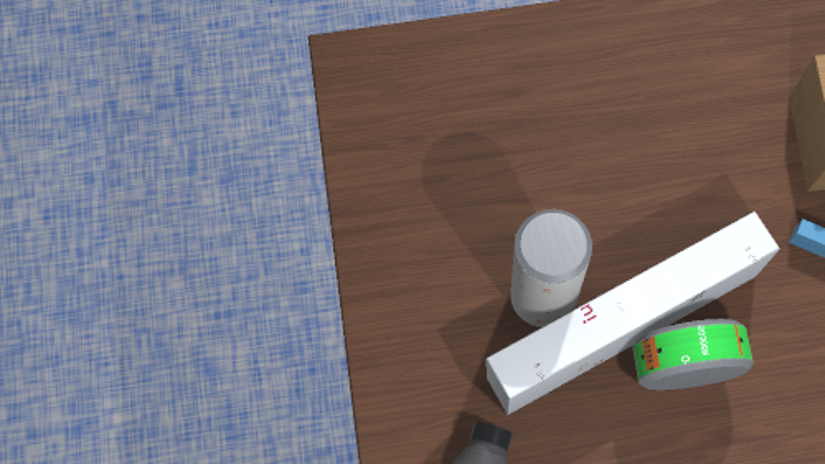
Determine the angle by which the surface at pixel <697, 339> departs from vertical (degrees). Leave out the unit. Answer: 85
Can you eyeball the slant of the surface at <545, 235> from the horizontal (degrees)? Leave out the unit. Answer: 0
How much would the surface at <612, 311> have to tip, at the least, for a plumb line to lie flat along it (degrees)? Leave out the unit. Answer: 90
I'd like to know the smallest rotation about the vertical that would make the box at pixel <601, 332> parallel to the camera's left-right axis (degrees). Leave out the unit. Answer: 28
